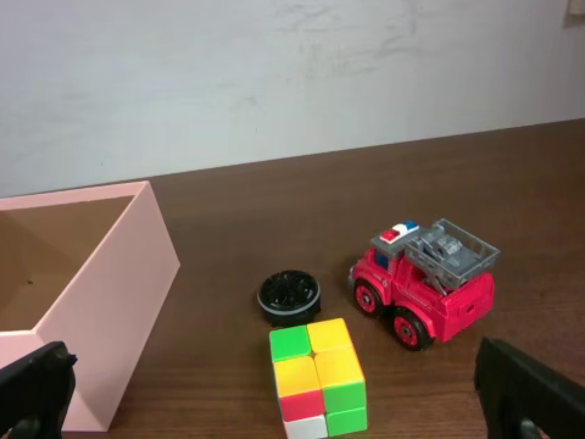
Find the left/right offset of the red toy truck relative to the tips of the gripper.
Right by 108 mm.
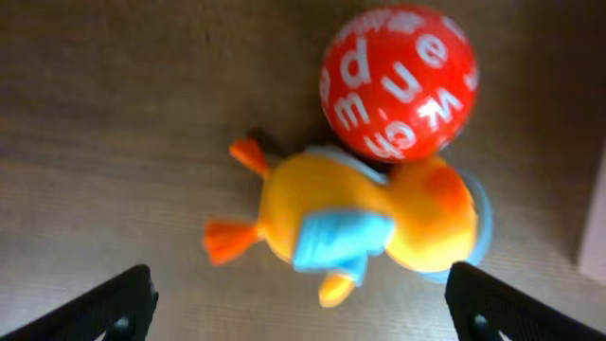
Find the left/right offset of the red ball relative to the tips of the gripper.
Right by 33 mm.
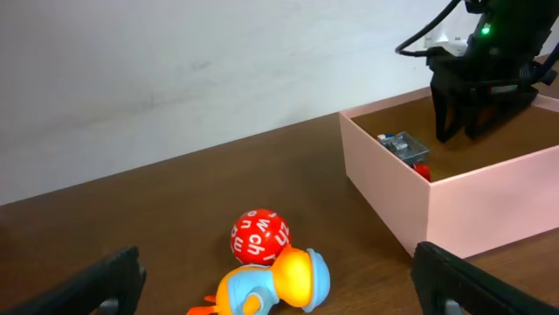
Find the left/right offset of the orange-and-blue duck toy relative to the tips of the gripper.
Right by 12 mm.
